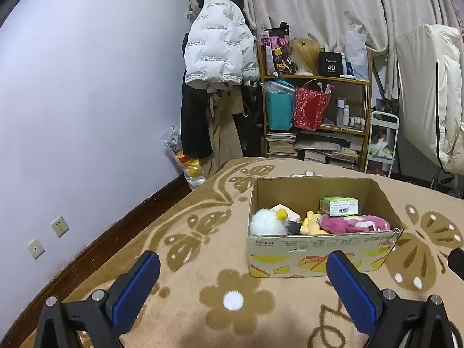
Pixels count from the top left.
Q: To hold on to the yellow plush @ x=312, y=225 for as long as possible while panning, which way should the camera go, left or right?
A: Right.
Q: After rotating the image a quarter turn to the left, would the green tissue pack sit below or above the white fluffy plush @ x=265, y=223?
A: Above.
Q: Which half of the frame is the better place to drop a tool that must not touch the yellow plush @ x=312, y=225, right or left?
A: Left.
